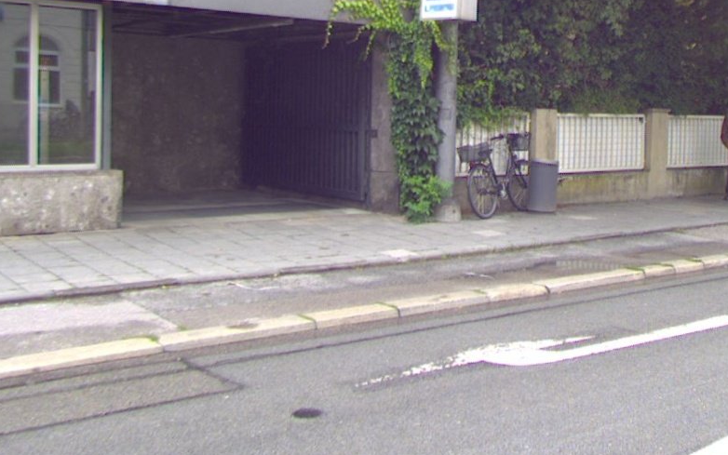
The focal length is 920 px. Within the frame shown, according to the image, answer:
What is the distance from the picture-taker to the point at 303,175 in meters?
13.9

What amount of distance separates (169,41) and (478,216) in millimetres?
5895

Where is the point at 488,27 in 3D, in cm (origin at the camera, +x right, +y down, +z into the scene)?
(174, -270, 1270)

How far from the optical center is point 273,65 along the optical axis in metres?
14.5

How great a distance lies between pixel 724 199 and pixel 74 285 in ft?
36.9

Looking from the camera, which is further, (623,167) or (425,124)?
(623,167)

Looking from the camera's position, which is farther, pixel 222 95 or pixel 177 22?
pixel 222 95

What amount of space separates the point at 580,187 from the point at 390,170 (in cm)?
361

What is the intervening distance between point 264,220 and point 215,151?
4.46m

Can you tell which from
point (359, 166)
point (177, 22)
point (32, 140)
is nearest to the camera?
point (32, 140)

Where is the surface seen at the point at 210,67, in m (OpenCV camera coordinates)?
(-2.48, -2.53, 15.26)

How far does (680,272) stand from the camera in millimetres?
9377

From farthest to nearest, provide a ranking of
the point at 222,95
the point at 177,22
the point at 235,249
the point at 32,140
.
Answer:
the point at 222,95, the point at 177,22, the point at 32,140, the point at 235,249

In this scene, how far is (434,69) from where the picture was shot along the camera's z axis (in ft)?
41.1

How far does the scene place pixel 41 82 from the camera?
1153cm

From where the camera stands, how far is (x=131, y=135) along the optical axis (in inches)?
577

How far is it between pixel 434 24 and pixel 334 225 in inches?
106

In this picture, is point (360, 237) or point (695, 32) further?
point (695, 32)

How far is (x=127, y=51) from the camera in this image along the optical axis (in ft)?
47.4

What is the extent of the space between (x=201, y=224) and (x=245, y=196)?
123 inches

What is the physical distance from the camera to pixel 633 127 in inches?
594

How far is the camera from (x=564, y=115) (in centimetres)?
1411

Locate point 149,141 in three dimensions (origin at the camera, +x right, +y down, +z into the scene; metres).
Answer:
(-3.33, -1.32, 14.85)
